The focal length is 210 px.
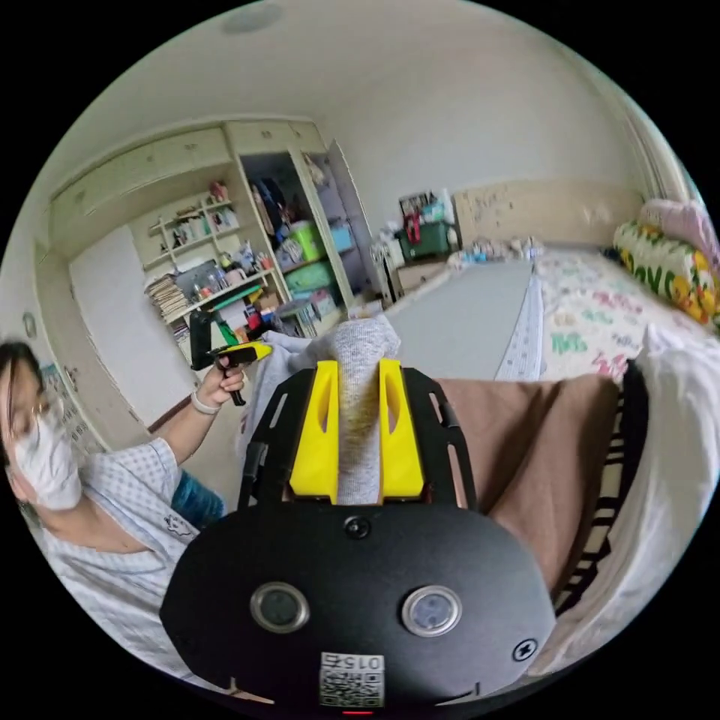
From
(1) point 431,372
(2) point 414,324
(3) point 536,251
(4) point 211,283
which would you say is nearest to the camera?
(1) point 431,372

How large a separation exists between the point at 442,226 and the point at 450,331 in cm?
184.7

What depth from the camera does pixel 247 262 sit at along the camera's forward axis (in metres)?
2.111

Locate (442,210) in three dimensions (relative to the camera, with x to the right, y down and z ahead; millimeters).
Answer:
(824, -1575, 1739)

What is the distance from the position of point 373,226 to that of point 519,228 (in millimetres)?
1793

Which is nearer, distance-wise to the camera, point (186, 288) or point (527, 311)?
point (527, 311)

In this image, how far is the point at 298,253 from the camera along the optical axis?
2266mm

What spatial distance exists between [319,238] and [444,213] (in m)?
1.522

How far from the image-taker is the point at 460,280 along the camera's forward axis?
3.629 ft

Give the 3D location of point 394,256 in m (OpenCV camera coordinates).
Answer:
(0.353, -1.166, 2.109)

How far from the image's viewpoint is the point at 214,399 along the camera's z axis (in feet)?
1.277

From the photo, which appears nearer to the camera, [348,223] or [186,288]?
[186,288]

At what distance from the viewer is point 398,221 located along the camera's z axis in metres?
2.253

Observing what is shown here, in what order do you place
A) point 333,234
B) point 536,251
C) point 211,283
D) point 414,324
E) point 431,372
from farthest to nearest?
point 333,234 → point 211,283 → point 536,251 → point 414,324 → point 431,372

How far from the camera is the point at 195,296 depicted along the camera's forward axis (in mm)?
1717

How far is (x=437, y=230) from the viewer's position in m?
1.799

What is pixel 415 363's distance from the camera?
0.520m

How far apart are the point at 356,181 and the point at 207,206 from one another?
74.58 inches

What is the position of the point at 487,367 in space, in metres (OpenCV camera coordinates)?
(0.275, 0.005, 0.417)

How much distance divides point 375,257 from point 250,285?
1.426 m

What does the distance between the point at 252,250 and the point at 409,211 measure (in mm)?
1936

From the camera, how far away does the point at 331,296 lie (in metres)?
2.755

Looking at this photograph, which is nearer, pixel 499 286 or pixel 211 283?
pixel 499 286
